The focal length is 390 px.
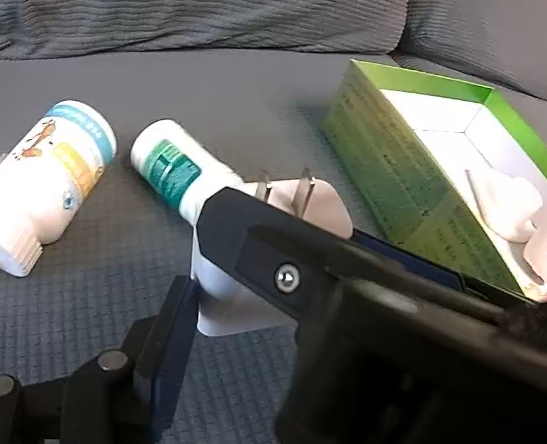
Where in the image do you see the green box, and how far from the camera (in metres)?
(398, 162), 0.242 metres

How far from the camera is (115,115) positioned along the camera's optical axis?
27.2 centimetres

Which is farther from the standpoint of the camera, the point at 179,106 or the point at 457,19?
the point at 457,19

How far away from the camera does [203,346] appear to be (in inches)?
7.22

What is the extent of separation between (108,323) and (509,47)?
0.74m

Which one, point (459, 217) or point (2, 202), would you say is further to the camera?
point (459, 217)

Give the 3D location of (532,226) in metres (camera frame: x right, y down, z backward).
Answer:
(0.255, 0.010, -0.323)

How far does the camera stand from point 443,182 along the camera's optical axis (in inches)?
8.30

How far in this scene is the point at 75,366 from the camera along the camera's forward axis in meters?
0.16

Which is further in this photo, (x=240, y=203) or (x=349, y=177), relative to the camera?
(x=349, y=177)

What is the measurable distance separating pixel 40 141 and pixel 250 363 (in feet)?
0.51

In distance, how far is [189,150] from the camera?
21.2 cm

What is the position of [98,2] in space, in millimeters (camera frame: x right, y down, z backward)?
(-157, -193, -280)

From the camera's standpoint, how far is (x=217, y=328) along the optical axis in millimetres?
120

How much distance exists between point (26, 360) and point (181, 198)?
0.393 feet

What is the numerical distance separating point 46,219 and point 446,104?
35.6 centimetres

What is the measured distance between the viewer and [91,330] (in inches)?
6.72

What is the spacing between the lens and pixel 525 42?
57.8 centimetres
